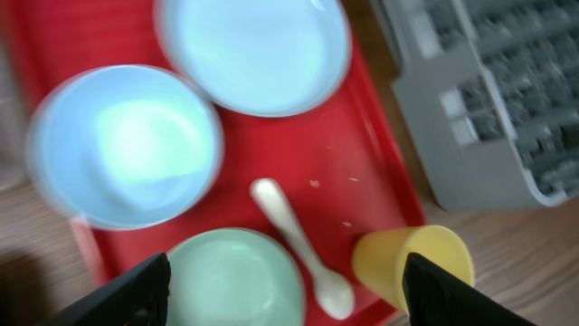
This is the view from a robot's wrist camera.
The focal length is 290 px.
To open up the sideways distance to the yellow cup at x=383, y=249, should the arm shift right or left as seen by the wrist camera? Left.
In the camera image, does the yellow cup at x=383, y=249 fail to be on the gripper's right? No.
